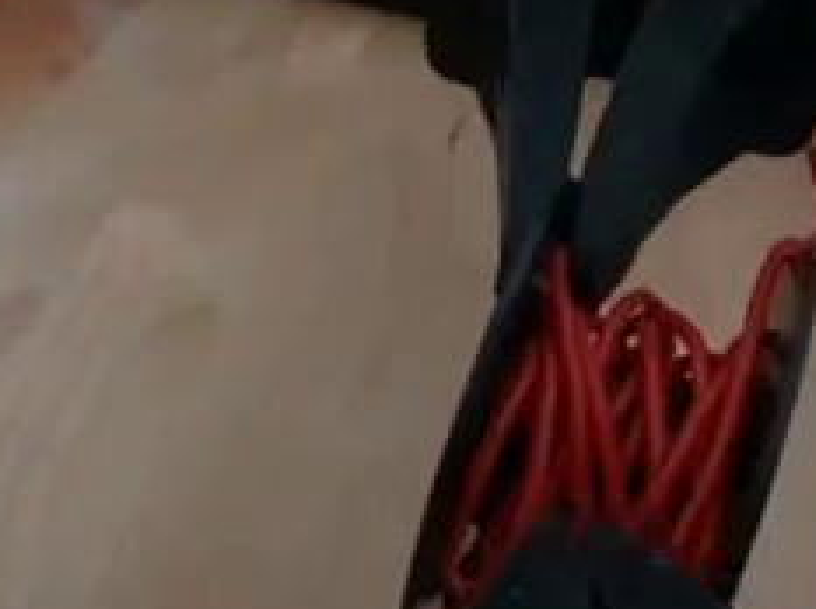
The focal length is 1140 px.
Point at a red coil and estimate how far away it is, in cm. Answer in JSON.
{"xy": [611, 439], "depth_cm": 13.8}
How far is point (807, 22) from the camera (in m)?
0.177
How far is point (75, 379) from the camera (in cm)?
26.0
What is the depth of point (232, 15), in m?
0.455
